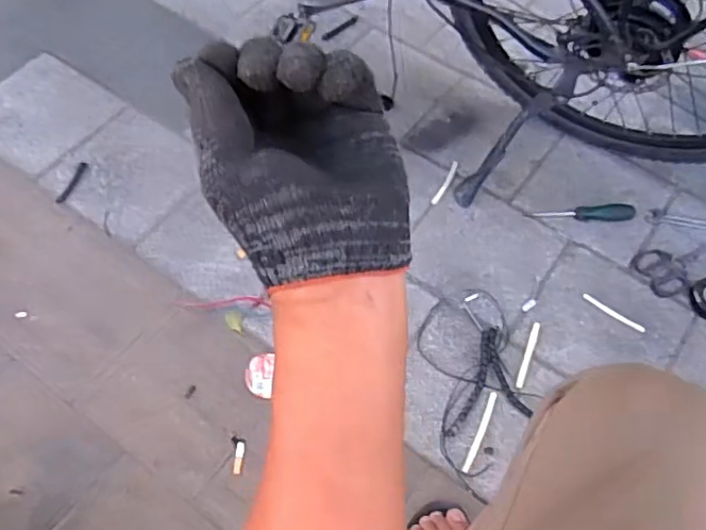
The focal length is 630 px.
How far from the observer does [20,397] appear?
0.98 meters

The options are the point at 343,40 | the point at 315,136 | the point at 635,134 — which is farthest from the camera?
the point at 343,40

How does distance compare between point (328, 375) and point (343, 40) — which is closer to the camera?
point (328, 375)

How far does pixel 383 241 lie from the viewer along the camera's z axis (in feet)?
1.01

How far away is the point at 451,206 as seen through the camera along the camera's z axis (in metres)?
1.17

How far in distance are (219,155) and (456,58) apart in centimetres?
118.6

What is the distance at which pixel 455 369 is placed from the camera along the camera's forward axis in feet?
3.29

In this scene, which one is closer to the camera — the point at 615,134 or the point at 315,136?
the point at 315,136

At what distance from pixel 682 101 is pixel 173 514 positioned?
3.449ft

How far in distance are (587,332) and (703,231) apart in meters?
0.31

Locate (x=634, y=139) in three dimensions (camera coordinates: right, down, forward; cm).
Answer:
(53.4, -23.7, 117.0)

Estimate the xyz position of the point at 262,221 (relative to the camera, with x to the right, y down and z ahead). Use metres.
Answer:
(-0.042, -0.020, 0.296)

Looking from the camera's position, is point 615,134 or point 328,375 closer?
point 328,375

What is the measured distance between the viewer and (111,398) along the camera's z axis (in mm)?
974

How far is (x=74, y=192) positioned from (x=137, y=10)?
0.48m

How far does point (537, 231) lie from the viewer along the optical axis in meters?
1.14

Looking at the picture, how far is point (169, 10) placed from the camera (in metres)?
1.41

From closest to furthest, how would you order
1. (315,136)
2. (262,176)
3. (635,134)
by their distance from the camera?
(262,176) → (315,136) → (635,134)

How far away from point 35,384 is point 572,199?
977 mm

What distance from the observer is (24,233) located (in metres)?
1.12

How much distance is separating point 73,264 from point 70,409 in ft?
0.83

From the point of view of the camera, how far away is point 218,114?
1.016 ft

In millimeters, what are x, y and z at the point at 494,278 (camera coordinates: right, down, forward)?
(250, 24, 1086)
